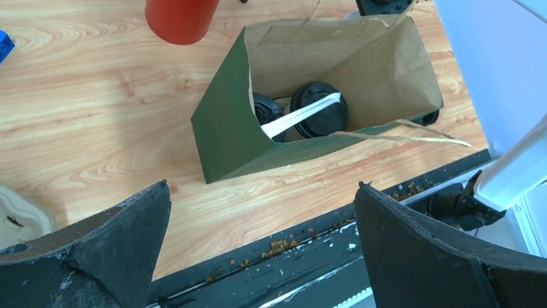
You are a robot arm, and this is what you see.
Input: My fingers vs the green paper bag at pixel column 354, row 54: how far apart, left to right? No need to be exact.
Output: Right 12 cm.
Input: What's the along-axis gap between the gripper tips and the green paper bag? No need to be exact.
Output: About 28 cm.
